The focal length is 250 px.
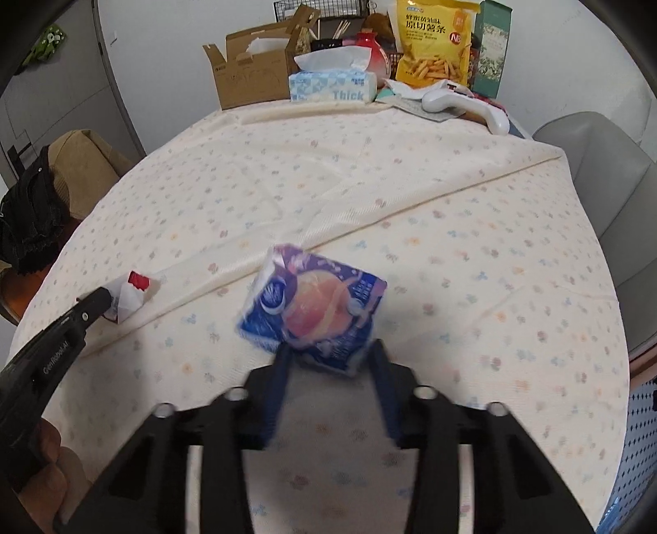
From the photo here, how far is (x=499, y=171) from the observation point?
0.21 meters

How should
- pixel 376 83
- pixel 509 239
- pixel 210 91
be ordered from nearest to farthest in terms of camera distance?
pixel 509 239
pixel 376 83
pixel 210 91

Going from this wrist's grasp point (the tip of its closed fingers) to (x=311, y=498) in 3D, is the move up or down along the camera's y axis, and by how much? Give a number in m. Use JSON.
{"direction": "down", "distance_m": 0.070}

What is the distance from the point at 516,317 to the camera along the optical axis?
0.13 metres

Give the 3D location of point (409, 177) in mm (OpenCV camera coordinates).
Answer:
(73, -94, 205)

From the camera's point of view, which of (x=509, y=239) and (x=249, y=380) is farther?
(x=509, y=239)

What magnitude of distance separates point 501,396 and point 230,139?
1.296 ft

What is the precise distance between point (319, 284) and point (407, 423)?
83 millimetres

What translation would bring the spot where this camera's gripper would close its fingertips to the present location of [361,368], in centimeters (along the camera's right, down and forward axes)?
(1.6, 0.9, -0.3)

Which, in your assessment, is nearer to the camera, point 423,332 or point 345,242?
point 423,332

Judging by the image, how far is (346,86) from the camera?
0.31 metres

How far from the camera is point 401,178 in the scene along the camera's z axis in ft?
0.67

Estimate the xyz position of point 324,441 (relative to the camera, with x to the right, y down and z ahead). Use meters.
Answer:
(-0.002, 0.079, 0.107)

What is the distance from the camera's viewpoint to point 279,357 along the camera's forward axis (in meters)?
0.10

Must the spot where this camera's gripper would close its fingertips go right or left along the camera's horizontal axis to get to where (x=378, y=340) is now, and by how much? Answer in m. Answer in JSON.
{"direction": "right", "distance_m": 0.022}

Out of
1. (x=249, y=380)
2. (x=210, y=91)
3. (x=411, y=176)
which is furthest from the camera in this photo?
(x=210, y=91)

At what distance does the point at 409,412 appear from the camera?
0.234 feet

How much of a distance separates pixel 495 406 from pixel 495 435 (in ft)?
0.05

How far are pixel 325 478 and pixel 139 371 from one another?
0.14 m

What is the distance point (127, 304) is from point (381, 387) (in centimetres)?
18.0

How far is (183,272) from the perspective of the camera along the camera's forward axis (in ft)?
0.52

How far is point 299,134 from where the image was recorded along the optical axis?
0.909ft

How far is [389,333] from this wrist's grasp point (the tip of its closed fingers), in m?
0.04

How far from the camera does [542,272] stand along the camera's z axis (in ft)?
0.49

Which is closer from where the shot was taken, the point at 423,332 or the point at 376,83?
the point at 423,332

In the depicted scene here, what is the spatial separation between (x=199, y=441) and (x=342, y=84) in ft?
1.46

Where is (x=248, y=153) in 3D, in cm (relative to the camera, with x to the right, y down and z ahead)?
(-9.5, -15.3, 26.1)
